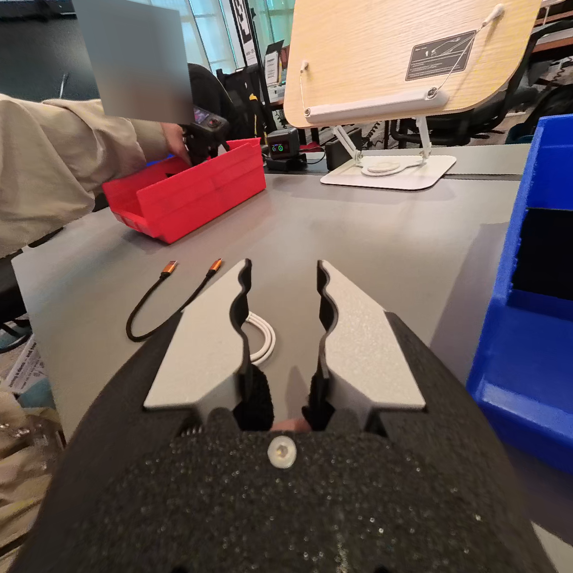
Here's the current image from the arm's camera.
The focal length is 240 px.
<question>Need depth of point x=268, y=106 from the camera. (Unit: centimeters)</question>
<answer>106.5 centimeters.</answer>
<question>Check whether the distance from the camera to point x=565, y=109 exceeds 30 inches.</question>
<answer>Yep.</answer>
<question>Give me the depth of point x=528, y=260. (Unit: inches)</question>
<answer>7.6 inches.</answer>
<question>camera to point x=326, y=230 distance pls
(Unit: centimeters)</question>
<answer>36.6 centimeters.</answer>
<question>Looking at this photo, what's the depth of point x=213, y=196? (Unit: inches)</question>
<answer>18.7 inches.</answer>
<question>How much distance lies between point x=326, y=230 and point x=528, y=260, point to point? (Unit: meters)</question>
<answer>0.228 meters.</answer>
